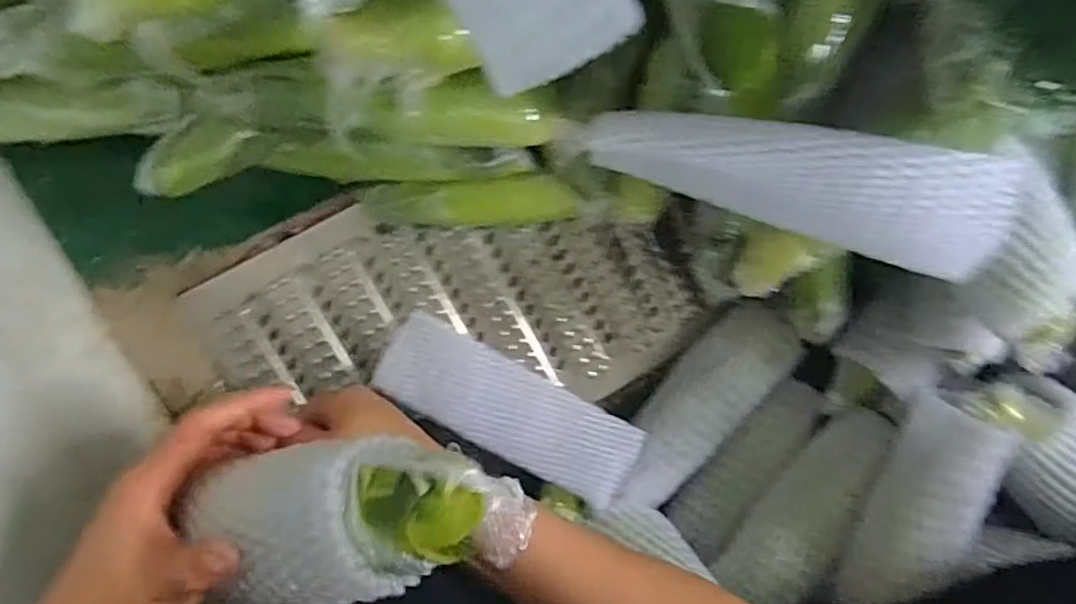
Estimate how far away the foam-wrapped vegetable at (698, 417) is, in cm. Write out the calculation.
Opposite edges: (784, 319), (616, 496)
True size ≈ 20.7 cm
Size in pixels = √((784 - 616)² + (496 - 319)²) = 244 px
Focal length ≈ 630 px
Depth = focal length × true size / size in pixels = 630 × 20.7 / 244 = 53.4 cm
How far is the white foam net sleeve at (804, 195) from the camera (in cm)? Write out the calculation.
Opposite edges: (579, 139), (1017, 212)
True size ≈ 23.2 cm
Size in pixels = √((1017 - 579)² + (212 - 139)²) = 444 px
Depth = focal length × true size / size in pixels = 630 × 23.2 / 444 = 32.9 cm
